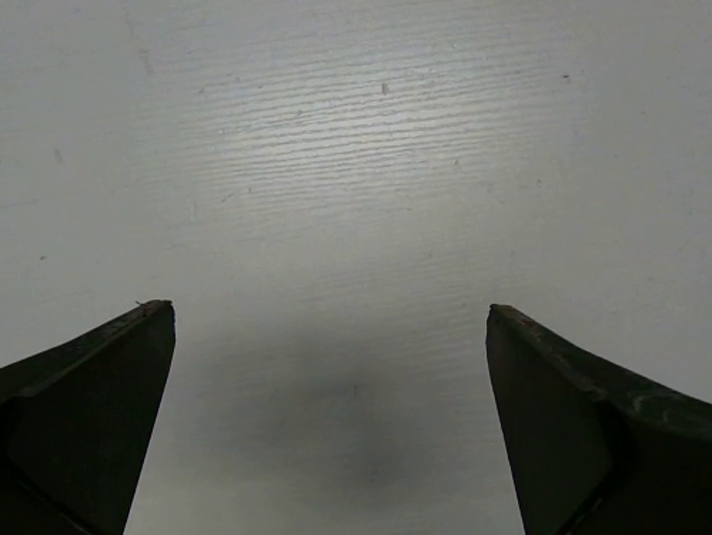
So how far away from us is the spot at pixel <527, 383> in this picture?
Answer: About 117 millimetres.
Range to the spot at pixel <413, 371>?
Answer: About 285 millimetres.
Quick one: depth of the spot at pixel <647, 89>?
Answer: About 276 millimetres.
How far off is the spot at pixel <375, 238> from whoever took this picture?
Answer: About 280 millimetres.
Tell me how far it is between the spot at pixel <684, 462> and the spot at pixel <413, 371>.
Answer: About 225 millimetres.
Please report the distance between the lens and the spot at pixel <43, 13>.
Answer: About 270 millimetres.
